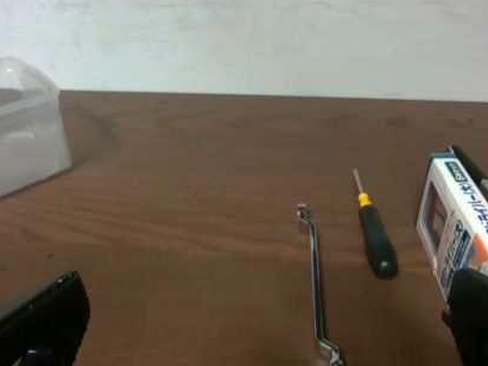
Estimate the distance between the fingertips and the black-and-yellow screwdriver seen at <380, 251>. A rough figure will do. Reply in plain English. Estimated at 9 inches.
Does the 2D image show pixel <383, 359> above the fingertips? No.
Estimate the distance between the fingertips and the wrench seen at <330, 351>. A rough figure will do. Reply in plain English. Estimated at 7 inches.
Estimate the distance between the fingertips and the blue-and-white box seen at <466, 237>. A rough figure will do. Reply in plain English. Estimated at 8 inches.
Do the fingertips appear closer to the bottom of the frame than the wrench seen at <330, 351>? No.
